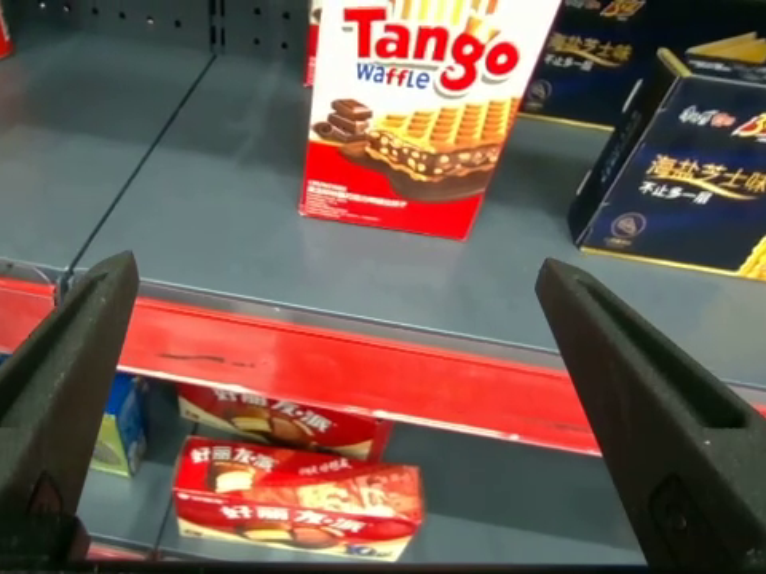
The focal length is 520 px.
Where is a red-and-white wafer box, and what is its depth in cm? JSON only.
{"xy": [410, 110], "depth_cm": 25.5}
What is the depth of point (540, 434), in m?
0.264
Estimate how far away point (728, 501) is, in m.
0.066
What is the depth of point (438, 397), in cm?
26.2
